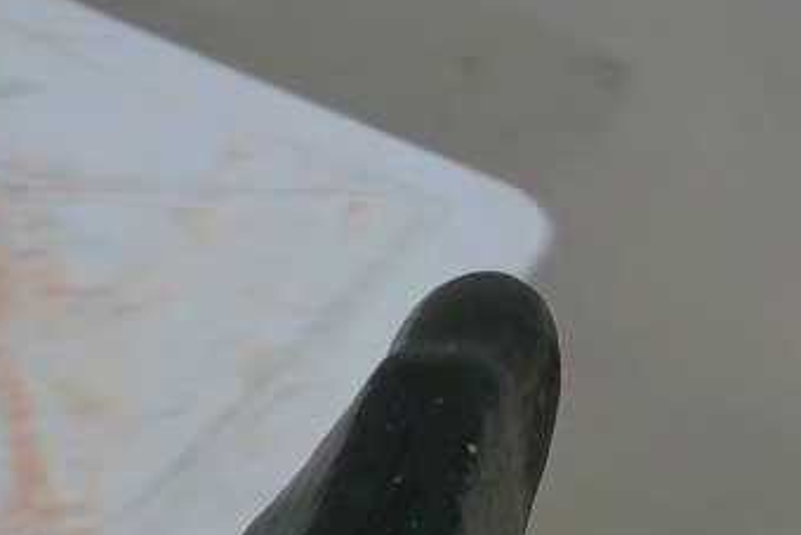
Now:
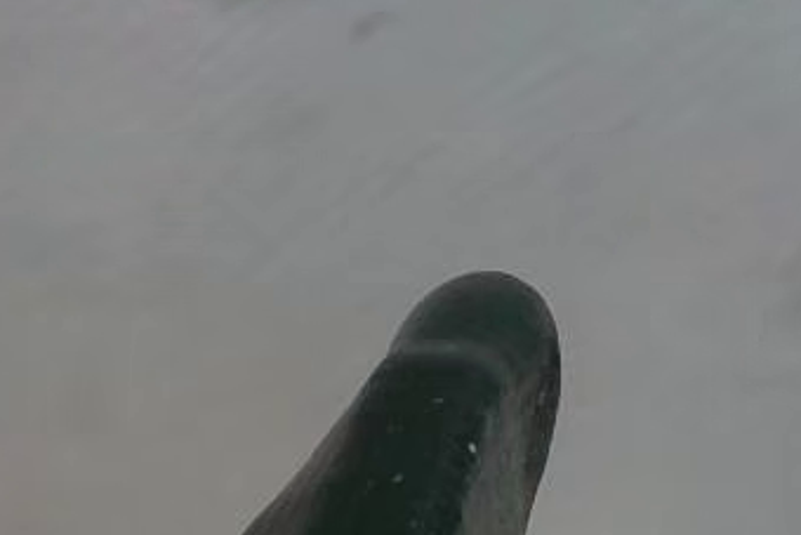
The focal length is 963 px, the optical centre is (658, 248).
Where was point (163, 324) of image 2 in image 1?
out of view
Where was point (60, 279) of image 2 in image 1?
out of view
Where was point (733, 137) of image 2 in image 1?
out of view
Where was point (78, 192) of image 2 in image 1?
out of view
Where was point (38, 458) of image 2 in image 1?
out of view
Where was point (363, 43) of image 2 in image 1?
out of view
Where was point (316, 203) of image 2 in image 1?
out of view
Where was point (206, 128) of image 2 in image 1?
out of view
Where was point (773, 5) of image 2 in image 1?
out of view
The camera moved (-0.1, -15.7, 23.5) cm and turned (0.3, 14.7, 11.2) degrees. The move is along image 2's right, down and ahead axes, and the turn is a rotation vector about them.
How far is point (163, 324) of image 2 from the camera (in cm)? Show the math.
Match in image 1: out of view, so can't triangulate
Depth ≈ 20.9 cm
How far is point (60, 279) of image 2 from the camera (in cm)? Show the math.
Match in image 1: out of view, so can't triangulate
Depth ≈ 20.1 cm
